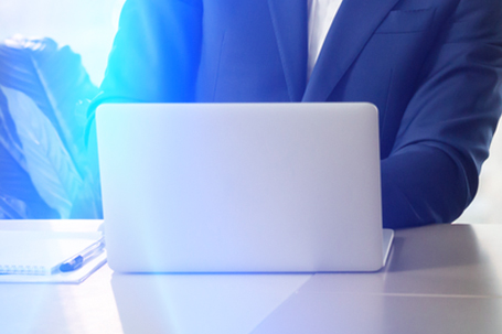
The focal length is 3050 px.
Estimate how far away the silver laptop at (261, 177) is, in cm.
373.1
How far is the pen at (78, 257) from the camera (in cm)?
381.9
